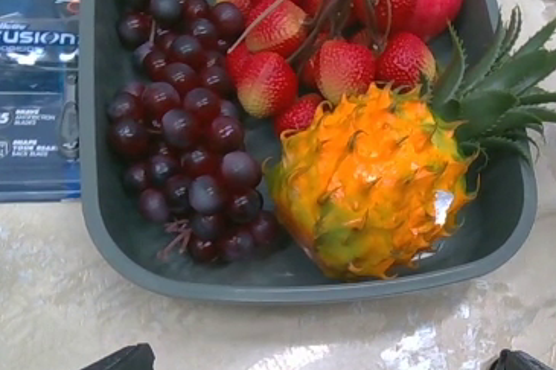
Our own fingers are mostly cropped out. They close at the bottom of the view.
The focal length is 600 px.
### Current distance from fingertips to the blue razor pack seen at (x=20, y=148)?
12.4 in

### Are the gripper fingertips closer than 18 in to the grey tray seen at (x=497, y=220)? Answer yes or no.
Yes

